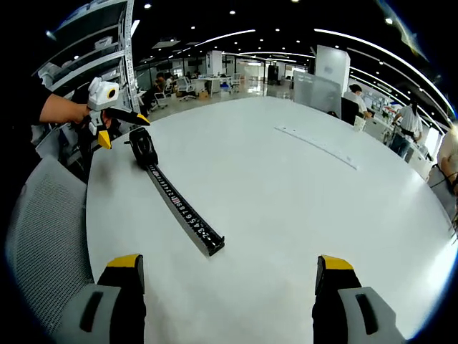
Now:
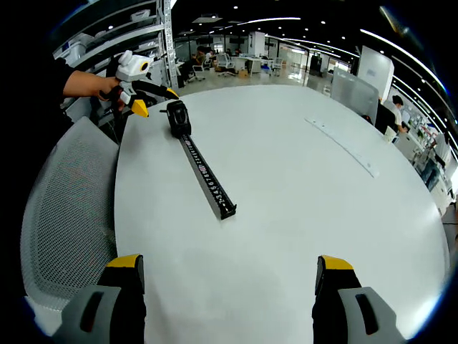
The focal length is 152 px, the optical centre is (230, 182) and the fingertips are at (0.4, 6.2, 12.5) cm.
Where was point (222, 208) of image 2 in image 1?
[209, 243]
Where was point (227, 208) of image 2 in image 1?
[214, 242]
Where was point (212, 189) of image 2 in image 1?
[191, 223]
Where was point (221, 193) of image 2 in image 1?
[203, 226]
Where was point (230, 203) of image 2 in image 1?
[216, 236]
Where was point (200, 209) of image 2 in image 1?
[182, 245]
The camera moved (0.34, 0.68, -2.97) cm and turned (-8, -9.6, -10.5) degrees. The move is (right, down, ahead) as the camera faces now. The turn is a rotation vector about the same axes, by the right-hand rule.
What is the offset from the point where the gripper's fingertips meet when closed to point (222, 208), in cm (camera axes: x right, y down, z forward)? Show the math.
Match in image 1: (209, 243)
Lens distortion: small
Corrected for the turn = (209, 243) rotated by (8, 9.6, 10.5) degrees = (227, 217)
Parallax in y = 217 - 208 = 9 px, too small to triangulate
Depth ~ 21.6 cm
Right of the camera = (x - centre x) * depth / focal length = (222 - 230) * 21.6 / 152 = -1.1 cm
Down from the camera = (y - centre y) * depth / focal length = (208 - 182) * 21.6 / 152 = 3.7 cm
Offset = (right, down, depth) - fingertips = (-1.1, 3.7, 21.6) - (0.4, 6.2, 12.5) = (-1.5, -2.5, 9.1) cm
Is that point where the fingertips would close? no
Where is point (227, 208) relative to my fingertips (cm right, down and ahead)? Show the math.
Match in image 1: (214, 242)
Lens distortion: small
Corrected for the turn = (214, 242) rotated by (8, 9.6, 10.5) degrees = (231, 217)
Parallax in y = 217 - 208 = 9 px, too small to triangulate
Depth ~ 21.6 cm
Right of the camera = (x - centre x) * depth / focal length = (227 - 230) * 21.6 / 152 = -0.4 cm
Down from the camera = (y - centre y) * depth / focal length = (208 - 182) * 21.6 / 152 = 3.7 cm
Offset = (right, down, depth) - fingertips = (-0.4, 3.7, 21.6) - (0.4, 6.2, 12.5) = (-0.8, -2.5, 9.1) cm
Is that point where the fingertips would close? no
